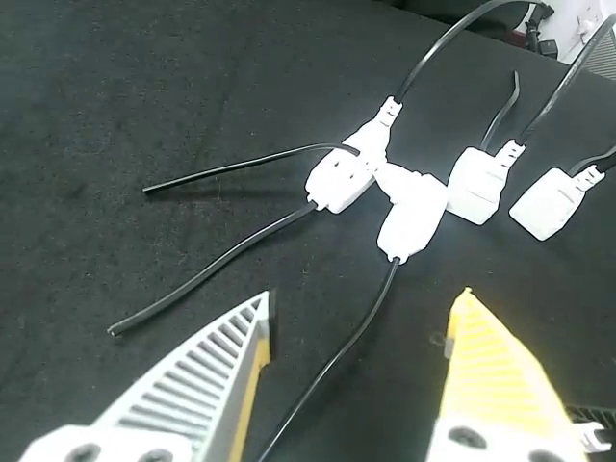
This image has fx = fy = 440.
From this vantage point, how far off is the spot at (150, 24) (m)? About 0.306 meters.
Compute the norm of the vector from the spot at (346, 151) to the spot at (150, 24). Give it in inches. About 6.7 inches.
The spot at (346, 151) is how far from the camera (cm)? About 25.9 centimeters.
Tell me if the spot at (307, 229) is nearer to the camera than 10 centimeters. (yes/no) No.
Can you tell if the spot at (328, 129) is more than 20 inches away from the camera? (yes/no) No.
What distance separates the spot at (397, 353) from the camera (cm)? About 23.1 centimeters.
